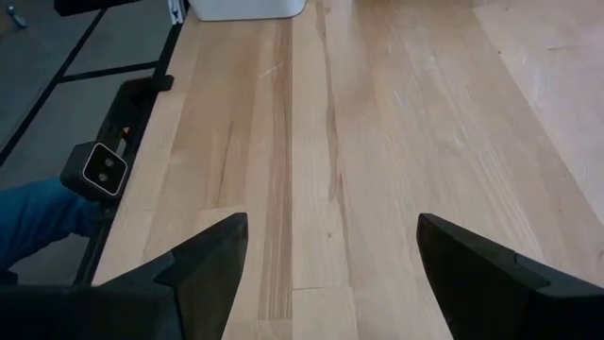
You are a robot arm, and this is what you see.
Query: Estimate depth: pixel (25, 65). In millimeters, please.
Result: Around 2187 mm.
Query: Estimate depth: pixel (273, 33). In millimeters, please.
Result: Around 438 mm.
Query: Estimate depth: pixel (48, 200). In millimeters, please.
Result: Around 698 mm.
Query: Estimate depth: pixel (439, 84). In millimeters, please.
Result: Around 329 mm.
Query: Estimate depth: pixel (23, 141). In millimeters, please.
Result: Around 1704 mm.
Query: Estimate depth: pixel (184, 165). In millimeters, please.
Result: Around 330 mm.
